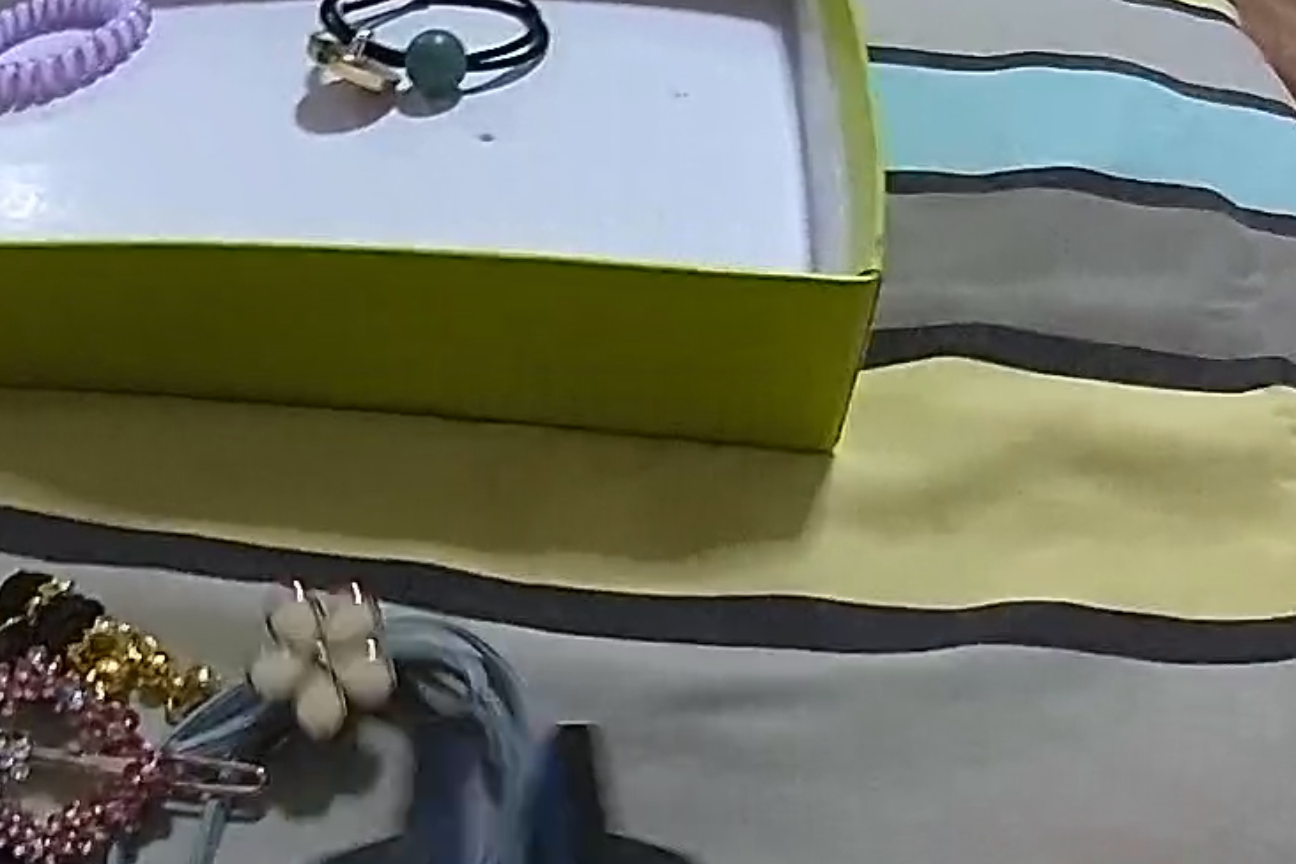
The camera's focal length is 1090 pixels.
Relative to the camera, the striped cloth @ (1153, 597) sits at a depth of 5.2 inches.
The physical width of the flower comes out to 0.7 inches.
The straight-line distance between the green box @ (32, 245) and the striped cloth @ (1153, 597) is 6.5 inches.
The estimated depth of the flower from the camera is 4.8 inches.
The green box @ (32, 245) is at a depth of 5.6 inches.
